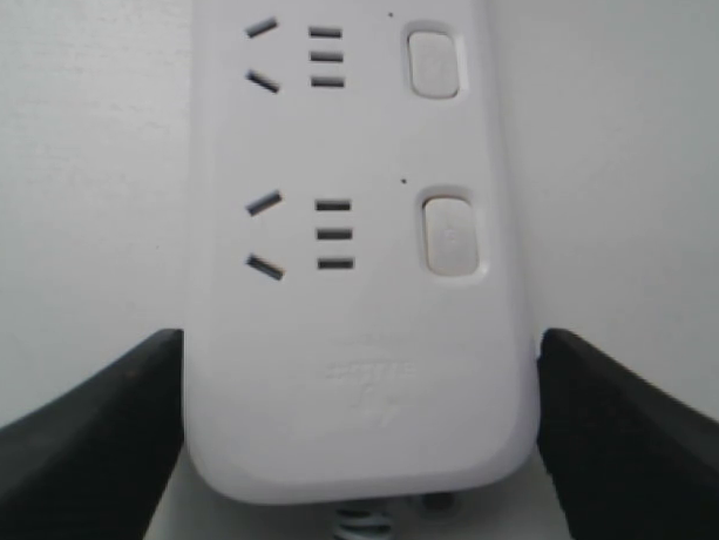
Of the surface at (x=85, y=258) and the surface at (x=65, y=526), which has the smaller depth?
The surface at (x=65, y=526) is closer to the camera.

does the surface at (x=397, y=391) sit closer to the lens than the surface at (x=25, y=514) does
Answer yes or no.
No

Estimate the distance that separates the surface at (x=260, y=254) and the surface at (x=65, y=526).
~5.8 cm

What is the depth value of the surface at (x=260, y=254)?
11.8 cm.

Please compute the straight-line distance between the surface at (x=397, y=391) and the surface at (x=567, y=156).
The distance is about 9.2 cm.

Can you tell how far the surface at (x=711, y=379) is from the camera?
That's 15.5 cm.

Could you estimate how far the surface at (x=567, y=156) is from the camera?
Estimated at 16.5 cm.

